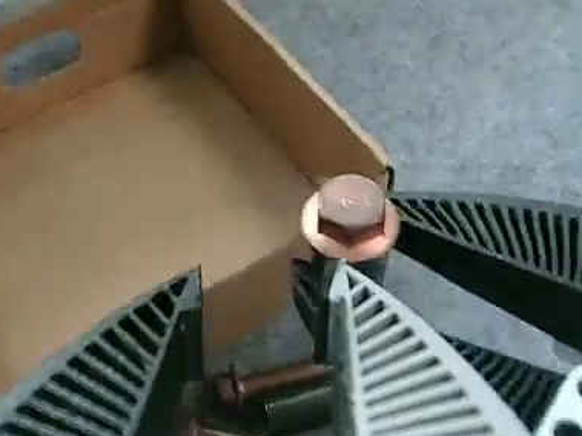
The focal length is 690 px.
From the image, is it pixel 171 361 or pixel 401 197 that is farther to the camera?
pixel 401 197

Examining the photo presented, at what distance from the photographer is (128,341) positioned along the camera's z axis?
105 mm

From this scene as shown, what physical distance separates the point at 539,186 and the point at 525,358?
0.289 feet

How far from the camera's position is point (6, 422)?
3.40 inches

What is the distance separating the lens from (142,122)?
1.269ft

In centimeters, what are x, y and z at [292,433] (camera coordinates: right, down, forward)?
(0.0, 8.5, 28.1)

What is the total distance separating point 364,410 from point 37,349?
10.02 inches

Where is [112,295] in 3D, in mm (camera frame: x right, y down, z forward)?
(-84, 37, 325)

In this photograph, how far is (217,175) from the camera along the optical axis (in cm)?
36.4

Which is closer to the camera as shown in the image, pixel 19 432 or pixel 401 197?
pixel 19 432

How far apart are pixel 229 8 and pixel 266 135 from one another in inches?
2.89

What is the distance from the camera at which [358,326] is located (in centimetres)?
11.0

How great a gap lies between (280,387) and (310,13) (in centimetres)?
24.9

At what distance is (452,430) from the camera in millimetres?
89

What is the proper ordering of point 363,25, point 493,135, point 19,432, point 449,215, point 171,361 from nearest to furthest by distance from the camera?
point 19,432, point 171,361, point 449,215, point 493,135, point 363,25

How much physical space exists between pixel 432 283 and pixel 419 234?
0.166 meters

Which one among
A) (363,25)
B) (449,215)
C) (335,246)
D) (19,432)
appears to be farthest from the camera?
(363,25)

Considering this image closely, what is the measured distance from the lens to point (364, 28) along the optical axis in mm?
424

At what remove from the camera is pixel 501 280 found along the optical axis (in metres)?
0.158

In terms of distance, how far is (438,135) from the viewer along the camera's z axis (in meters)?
0.367

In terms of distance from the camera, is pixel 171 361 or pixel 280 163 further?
pixel 280 163

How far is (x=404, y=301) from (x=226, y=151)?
4.94 inches

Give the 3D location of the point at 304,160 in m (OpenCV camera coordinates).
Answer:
(0.007, -0.029, 0.351)
